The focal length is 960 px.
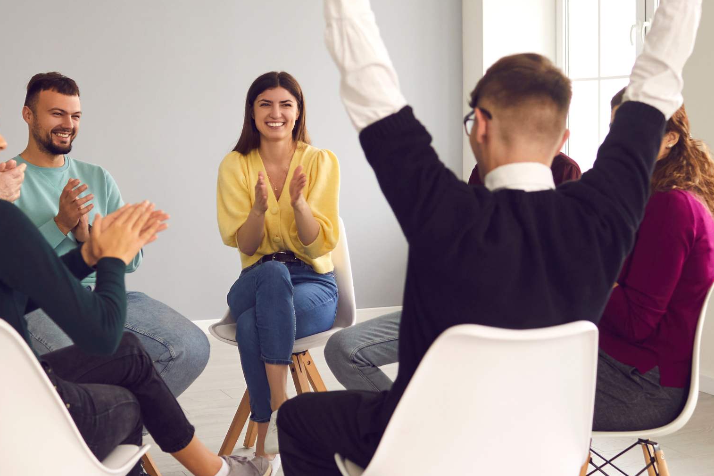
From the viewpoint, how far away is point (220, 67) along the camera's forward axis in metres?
5.33

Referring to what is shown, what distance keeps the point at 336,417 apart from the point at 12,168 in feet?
4.30

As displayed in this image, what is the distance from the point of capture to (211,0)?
530cm

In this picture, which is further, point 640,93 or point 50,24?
point 50,24

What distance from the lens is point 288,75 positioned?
3.26 m

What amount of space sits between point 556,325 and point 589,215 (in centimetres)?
18

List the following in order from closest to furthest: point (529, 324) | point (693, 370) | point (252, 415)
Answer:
point (529, 324) → point (693, 370) → point (252, 415)

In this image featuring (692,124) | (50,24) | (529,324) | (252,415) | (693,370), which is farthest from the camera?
(50,24)

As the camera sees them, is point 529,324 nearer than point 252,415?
Yes

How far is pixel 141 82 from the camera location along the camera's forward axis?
5.20 m

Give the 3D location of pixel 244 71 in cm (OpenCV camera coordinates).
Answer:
(-63, -94, 537)

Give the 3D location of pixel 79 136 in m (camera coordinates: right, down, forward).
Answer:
(-1.49, -0.54, 5.11)

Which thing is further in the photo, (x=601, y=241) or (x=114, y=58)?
(x=114, y=58)

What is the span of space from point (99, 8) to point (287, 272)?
2.71m

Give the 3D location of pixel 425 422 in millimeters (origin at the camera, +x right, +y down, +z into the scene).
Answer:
(104, 284, 1488)

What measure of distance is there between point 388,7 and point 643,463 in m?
3.32

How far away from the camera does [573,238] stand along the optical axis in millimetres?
1518

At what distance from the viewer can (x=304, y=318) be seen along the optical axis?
10.1 feet

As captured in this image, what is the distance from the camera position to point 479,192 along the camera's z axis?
59.9 inches

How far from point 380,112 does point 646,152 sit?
0.47 metres

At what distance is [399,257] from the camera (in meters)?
5.85

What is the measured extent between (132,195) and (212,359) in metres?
1.08

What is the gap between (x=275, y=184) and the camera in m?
3.28
